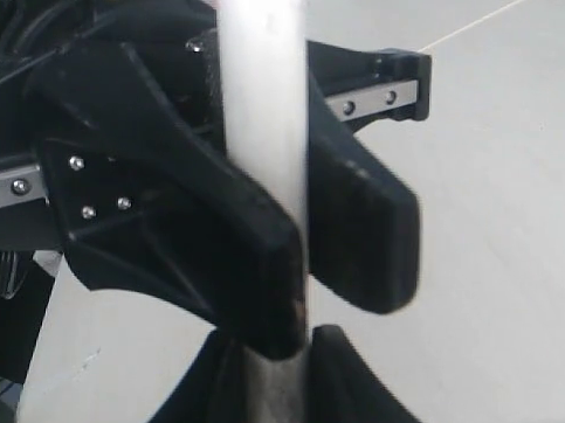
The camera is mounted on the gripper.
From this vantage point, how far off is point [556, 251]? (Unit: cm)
39.9

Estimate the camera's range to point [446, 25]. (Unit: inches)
30.9

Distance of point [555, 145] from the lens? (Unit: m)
0.488

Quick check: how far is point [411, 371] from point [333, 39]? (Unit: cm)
68.3

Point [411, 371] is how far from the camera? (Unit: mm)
370

